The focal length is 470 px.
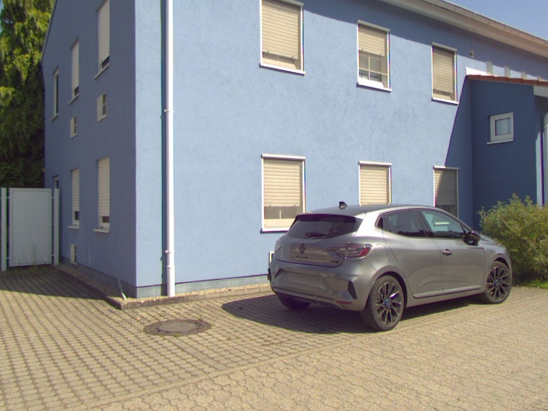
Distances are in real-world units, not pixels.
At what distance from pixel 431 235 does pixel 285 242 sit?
1.89 m

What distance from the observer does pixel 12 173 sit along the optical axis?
13.6m

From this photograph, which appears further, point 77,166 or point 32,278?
point 77,166

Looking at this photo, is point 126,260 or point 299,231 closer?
point 299,231

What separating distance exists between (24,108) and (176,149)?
9.08m

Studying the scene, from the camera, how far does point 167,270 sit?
699cm

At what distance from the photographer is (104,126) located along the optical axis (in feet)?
26.4

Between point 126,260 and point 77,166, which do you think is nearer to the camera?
point 126,260

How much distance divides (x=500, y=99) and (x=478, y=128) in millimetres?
793

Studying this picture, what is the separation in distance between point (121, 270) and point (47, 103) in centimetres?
805

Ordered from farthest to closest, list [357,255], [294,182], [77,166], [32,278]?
[77,166], [32,278], [294,182], [357,255]

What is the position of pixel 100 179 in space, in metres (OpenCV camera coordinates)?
(-3.27, -0.47, 8.61)

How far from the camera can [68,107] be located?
34.8ft

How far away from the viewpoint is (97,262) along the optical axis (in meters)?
8.56

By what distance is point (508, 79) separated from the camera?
10.9 m

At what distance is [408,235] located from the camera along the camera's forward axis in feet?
19.0

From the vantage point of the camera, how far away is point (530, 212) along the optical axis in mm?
8794

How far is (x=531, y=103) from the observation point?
10.6m

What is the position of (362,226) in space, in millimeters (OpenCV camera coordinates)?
(1024, 236, 5476)

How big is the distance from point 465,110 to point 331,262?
7787mm

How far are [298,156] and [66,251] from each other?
626 cm

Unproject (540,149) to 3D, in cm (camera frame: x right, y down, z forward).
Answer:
(579, -118, 1049)

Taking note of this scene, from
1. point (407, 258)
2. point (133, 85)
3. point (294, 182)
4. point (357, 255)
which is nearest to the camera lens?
point (357, 255)
